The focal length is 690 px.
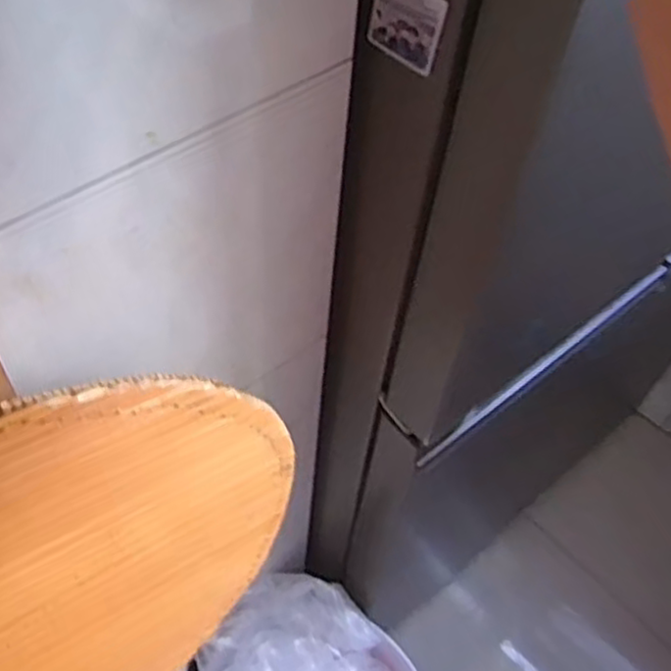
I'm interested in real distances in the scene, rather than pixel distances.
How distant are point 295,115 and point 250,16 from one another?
0.295 feet

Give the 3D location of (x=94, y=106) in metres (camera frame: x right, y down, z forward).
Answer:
(-0.120, -0.114, 0.317)

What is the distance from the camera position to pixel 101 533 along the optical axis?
468 mm

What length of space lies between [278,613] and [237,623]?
0.221ft

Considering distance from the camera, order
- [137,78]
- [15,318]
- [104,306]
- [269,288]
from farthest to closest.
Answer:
[269,288] → [104,306] → [15,318] → [137,78]

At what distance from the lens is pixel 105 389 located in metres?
0.37

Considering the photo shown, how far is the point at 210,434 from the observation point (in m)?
0.47

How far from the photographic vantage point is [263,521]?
65.0 cm

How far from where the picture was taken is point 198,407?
1.440ft

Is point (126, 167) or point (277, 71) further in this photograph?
point (277, 71)

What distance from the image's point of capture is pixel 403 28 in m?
0.41

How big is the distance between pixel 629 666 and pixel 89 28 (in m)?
2.34

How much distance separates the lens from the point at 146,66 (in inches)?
12.93

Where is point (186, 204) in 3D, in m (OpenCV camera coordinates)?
(-0.092, -0.081, 0.412)

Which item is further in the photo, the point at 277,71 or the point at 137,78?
the point at 277,71

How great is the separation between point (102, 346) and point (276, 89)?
204mm

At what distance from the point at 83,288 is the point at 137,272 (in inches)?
1.53

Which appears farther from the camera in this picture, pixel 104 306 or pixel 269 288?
pixel 269 288

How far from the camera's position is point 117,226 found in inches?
14.90

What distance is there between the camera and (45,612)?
1.604 feet

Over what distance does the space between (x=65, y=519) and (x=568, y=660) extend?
232.5 centimetres

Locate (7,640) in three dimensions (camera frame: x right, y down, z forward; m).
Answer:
(-0.228, 0.210, 0.478)

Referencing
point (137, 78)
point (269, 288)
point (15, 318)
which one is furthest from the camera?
point (269, 288)
